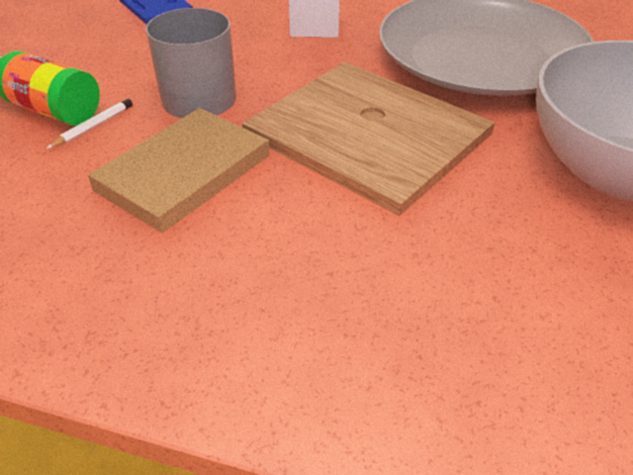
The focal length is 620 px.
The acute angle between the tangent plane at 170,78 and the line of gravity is 1 degree.
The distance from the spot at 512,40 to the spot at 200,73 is 40.2cm.
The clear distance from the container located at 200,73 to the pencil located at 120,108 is 3.0cm.
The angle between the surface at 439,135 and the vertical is 90 degrees.
